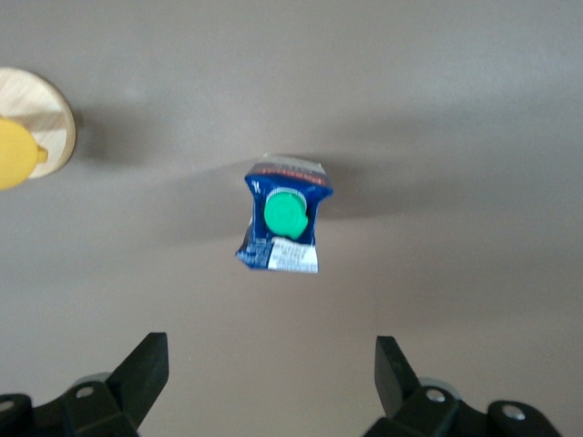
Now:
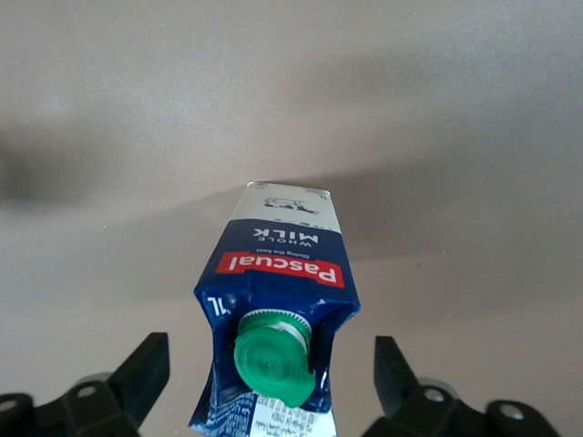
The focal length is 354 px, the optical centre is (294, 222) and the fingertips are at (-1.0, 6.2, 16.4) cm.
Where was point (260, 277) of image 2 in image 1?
[279, 176]
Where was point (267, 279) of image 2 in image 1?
[283, 177]
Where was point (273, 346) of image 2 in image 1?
[286, 203]
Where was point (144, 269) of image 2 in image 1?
[180, 216]
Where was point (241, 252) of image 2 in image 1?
[268, 168]
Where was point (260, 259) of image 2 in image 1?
[279, 170]
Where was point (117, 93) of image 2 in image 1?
[179, 86]
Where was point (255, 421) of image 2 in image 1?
[272, 255]
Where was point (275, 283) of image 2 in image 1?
[288, 179]
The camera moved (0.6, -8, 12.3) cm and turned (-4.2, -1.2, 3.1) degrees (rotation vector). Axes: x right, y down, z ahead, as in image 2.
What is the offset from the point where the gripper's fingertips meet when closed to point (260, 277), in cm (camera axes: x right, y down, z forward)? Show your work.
Same point in image 1: (279, 176)
Lens distortion: small
Without the rotation = (279, 176) rotated by (4.2, 1.2, -3.1) degrees = (283, 150)
Shift in y = 150 - 277 = -127 px
Pixels from centre = 150 - 222 = -72 px
Depth = (focal length × move down - pixels from centre × move ahead) / shift = (354 × (-8) - (-72) × 12.3) / (-127) = (-2832 - (-885.6)) / (-127) = -1946.4 / (-127) = 15.3 cm
Right of the camera = (x - centre x) × depth / focal length = (260 - 294) × 15.3 / 354 = -1.5 cm
Down from the camera = (y - centre y) × depth / focal length = (277 - 222) × 15.3 / 354 = 2.4 cm
From the fingertips = (right, down, depth) - fingertips = (-1.5, 2.4, 15.3) - (-1.0, 6.2, 16.4) = (-0.5, -3.8, -1.1) cm
Is that point where the fingertips would close? no
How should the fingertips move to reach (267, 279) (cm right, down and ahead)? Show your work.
Same point in image 1: (283, 177)
Lens distortion: small
Without the rotation = (283, 177) rotated by (4.2, 1.2, -3.1) degrees = (287, 151)
Shift in y = 151 - 279 = -128 px
Pixels from centre = 151 - 222 = -71 px
Depth = (focal length × move down - pixels from centre × move ahead) / shift = (354 × (-8) - (-71) × 12.3) / (-128) = (-2832 - (-873.3)) / (-128) = -1958.7 / (-128) = 15.3 cm
Right of the camera = (x - centre x) × depth / focal length = (267 - 294) × 15.3 / 354 = -1.2 cm
Down from the camera = (y - centre y) × depth / focal length = (279 - 222) × 15.3 / 354 = 2.5 cm
From the fingertips = (right, down, depth) - fingertips = (-1.2, 2.5, 15.3) - (-1.0, 6.2, 16.4) = (-0.2, -3.7, -1.1) cm
Is that point where the fingertips would close? no
